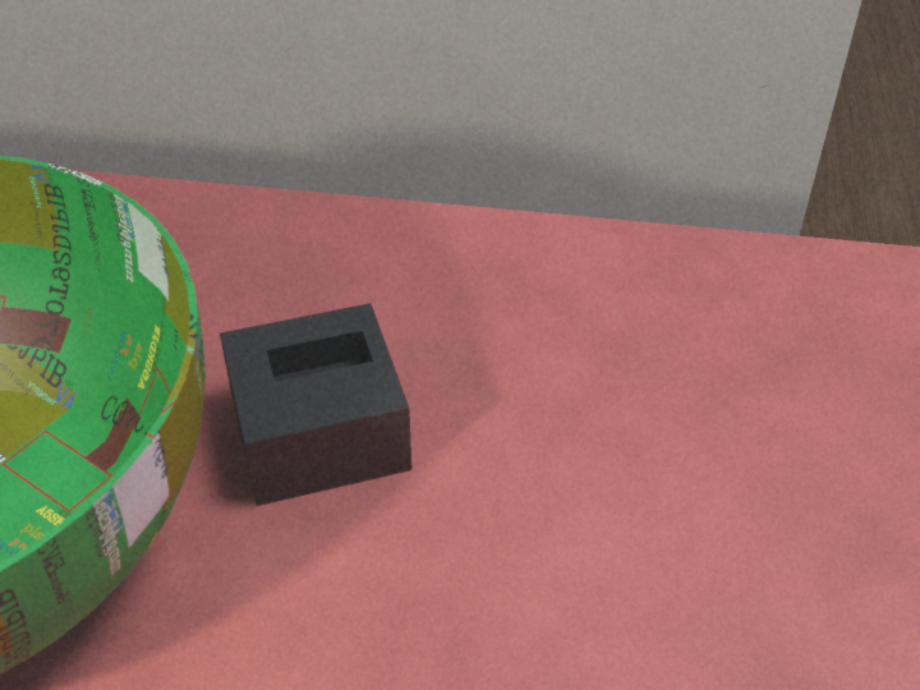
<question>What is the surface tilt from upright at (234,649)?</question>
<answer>Around 90°</answer>
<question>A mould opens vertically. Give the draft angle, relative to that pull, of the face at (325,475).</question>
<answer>Around 0°</answer>
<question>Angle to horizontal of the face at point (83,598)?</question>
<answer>Around 74°</answer>
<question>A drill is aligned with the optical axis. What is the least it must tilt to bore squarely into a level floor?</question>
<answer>Around 45°</answer>
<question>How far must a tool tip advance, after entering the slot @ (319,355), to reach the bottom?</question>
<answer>Around 0.6 in</answer>
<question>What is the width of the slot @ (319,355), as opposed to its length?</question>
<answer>Around 0.7 in</answer>
